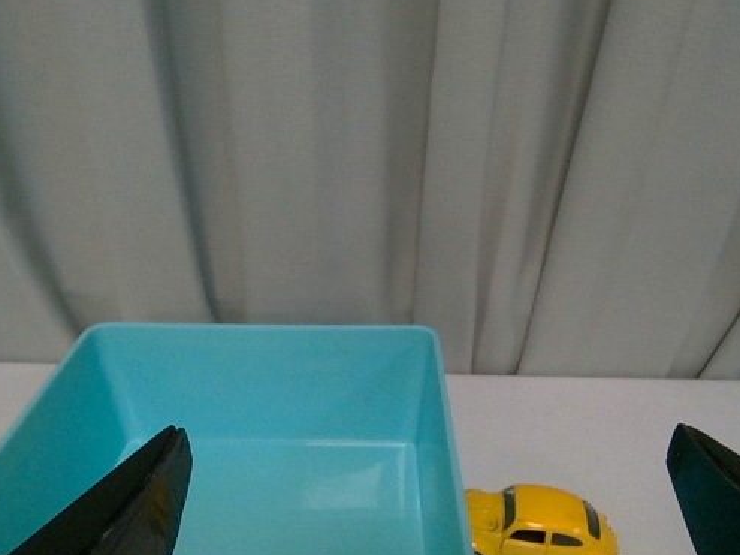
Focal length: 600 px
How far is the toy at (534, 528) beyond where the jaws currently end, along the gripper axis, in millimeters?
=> 157 mm
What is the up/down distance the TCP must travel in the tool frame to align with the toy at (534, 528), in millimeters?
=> down by 215 mm
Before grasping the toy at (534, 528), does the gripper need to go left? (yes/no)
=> no
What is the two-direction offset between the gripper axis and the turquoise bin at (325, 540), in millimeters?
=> left by 35 mm; down by 251 mm
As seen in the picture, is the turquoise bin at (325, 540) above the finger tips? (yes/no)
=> no
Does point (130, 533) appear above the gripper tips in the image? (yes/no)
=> no
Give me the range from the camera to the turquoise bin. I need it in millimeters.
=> 381 mm
